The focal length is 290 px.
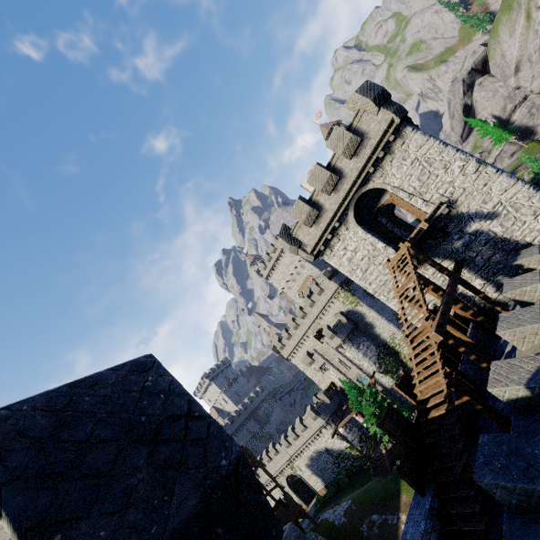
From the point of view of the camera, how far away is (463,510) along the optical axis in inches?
329

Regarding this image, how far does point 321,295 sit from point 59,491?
51535mm

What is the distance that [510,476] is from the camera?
20.8 ft

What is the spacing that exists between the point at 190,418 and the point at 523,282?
50.7 feet

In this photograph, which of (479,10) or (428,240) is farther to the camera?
(479,10)

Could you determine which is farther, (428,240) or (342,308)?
(342,308)

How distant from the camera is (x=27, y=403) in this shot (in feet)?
5.57

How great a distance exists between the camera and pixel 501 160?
222 ft

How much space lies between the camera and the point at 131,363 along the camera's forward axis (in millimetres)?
2408

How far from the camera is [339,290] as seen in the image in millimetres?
50412

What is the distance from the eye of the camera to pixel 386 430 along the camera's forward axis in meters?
10.8

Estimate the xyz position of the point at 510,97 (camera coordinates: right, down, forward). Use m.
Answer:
(49.95, -35.87, 63.15)

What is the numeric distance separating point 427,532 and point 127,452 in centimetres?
1106

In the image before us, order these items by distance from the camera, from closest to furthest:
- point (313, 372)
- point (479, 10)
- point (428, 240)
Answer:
point (428, 240), point (313, 372), point (479, 10)

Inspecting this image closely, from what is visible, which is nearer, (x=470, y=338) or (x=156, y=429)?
(x=156, y=429)

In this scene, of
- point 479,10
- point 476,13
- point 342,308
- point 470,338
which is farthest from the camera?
point 479,10

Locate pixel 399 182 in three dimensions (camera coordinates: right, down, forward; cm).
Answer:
(792, -535, 1831)

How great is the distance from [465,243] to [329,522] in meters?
35.5

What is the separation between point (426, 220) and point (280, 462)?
5626 cm

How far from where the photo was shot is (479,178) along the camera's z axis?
1634 centimetres

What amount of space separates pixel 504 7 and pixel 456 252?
69552 mm

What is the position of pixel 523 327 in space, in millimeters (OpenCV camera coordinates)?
(8727, 1978, 10267)

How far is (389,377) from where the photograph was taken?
4594 centimetres
